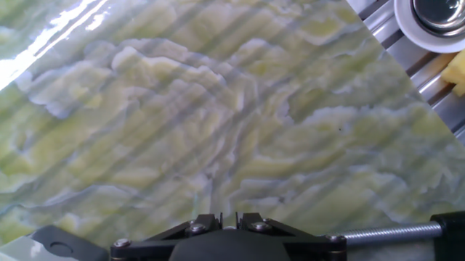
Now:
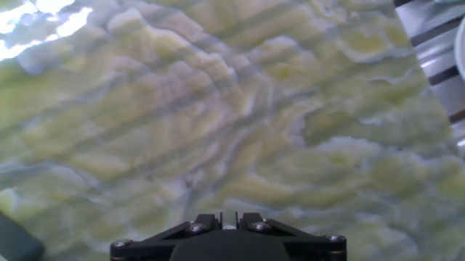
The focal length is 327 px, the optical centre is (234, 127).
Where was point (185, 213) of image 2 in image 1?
[212, 199]
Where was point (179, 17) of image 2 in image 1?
[166, 44]
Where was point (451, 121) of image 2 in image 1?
[408, 74]
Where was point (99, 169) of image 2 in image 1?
[135, 181]
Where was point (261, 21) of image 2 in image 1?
[234, 31]
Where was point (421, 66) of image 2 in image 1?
[373, 34]
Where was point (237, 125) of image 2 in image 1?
[236, 120]
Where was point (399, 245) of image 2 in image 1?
[389, 184]
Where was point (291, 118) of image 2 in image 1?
[277, 103]
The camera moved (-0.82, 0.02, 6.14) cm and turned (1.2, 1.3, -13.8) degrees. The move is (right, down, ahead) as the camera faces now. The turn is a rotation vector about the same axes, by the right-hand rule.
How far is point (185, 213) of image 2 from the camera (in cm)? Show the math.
In image 1: (212, 199)
Lens distortion: small
Corrected for the turn = (212, 199) rotated by (-1.2, -1.3, 13.8) degrees = (187, 198)
Disparity in y = 198 - 213 = -15 px
Pixels from centre = 198 - 127 = 71 px
Depth = (focal length · move down - pixels from centre · move ahead) / disparity = (327 · 0.02 - 71 · 6.14) / (-15) = (6.54 - 435.94) / (-15) = -429.4 / (-15) = 28.6 cm
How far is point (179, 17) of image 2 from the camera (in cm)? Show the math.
In image 1: (166, 44)
Lens distortion: small
Corrected for the turn = (166, 44) rotated by (-1.2, -1.3, 13.8) degrees = (180, 36)
Disparity in y = 36 - 17 = 19 px
Pixels from centre = 36 - 127 = -91 px
Depth = (focal length · move down - pixels from centre · move ahead) / disparity = (327 · 0.02 - (-91) · 6.14) / 19 = (6.54 - (-558.74)) / 19 = 565.28 / 19 = 29.8 cm
